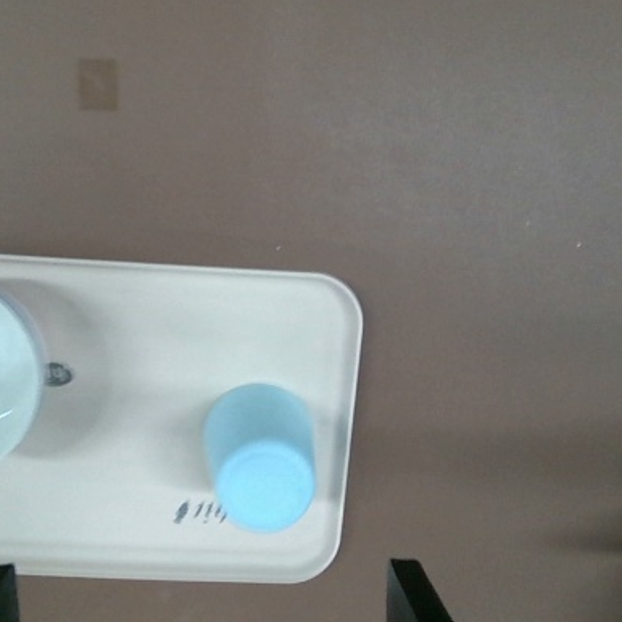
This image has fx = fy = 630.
Is the tray at [102, 495] outside the sphere of radius 20 cm centered on the gripper fingertips?

Yes

In the photo, do the fingertips sit to the right or to the left of the light blue cup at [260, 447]?

Left

